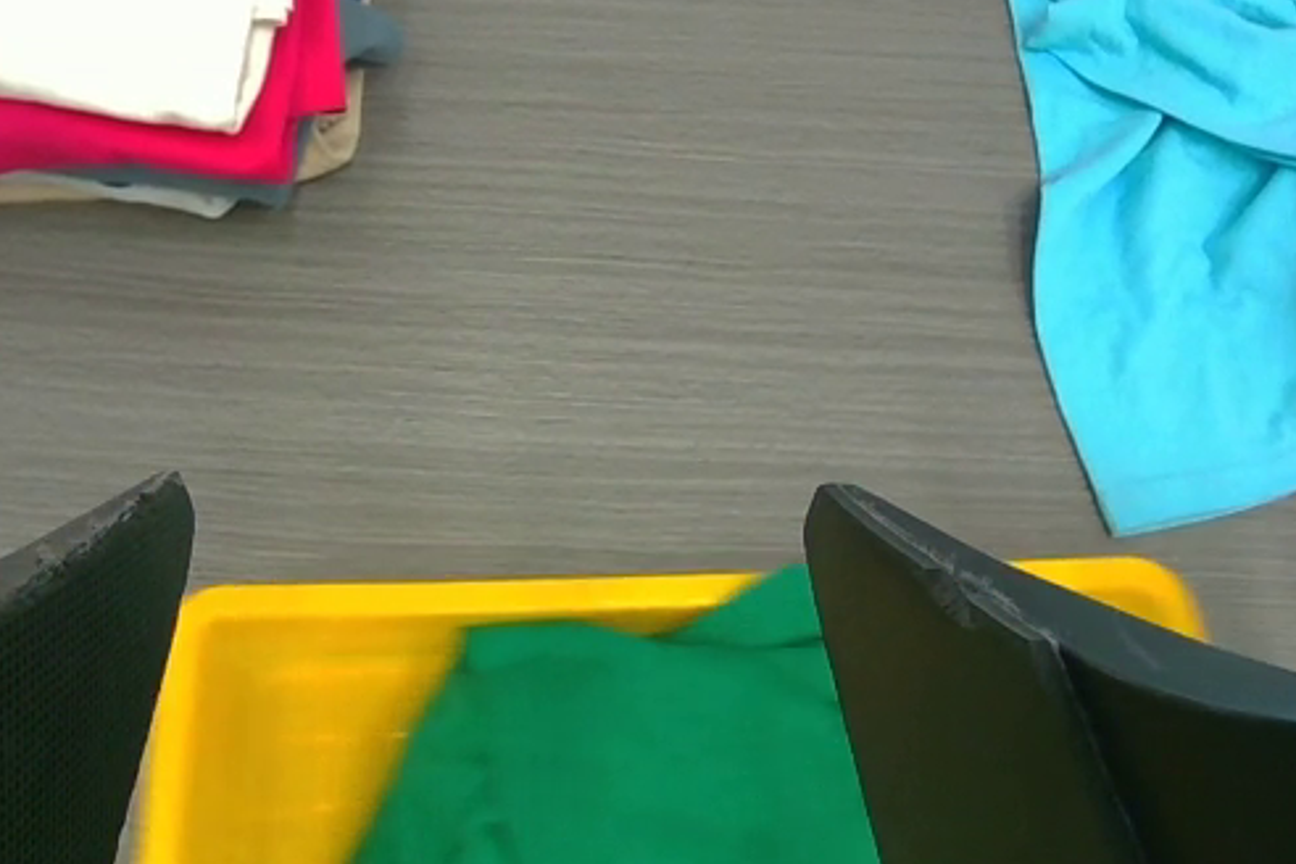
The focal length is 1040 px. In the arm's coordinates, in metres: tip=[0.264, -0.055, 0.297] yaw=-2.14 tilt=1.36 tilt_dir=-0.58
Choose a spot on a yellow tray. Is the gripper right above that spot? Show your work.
Yellow tray: pixel (298, 688)
Where the gripper would land: (490, 755)
Offset right in the image ≈ -0.075 m
Offset up in the image ≈ 0.028 m
Image right, in the arm's axes = (cos(yaw), sin(yaw)) = (cos(-2.14), sin(-2.14)) = (-0.539, -0.842)
Image up, in the arm's axes = (-sin(yaw), cos(yaw)) = (0.842, -0.539)
Move = offset right × image right + offset up × image up = -0.075 × (-0.539, -0.842) + 0.028 × (0.842, -0.539) = (0.064, 0.048) m
Goal = tip + move = (0.264, -0.055) + (0.064, 0.048) = (0.328, -0.007) m
Distance to move = √(0.064² + 0.048²) = 0.080 m
Lined up (within 0.02 m)? 0.080 ≥ 0.02, so no
